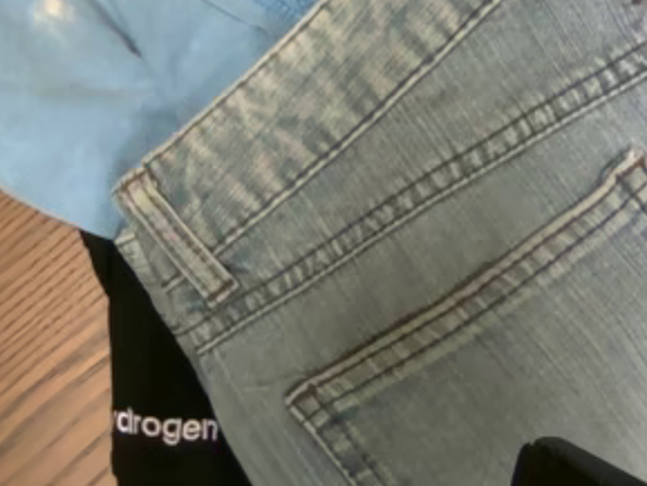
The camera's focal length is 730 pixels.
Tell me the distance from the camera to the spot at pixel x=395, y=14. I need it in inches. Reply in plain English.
Depth: 9.2 in.
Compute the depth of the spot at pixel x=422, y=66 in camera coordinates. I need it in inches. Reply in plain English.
Its depth is about 9.3 in.
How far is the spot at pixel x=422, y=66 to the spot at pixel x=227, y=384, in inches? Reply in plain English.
Somewhere around 4.8 in.
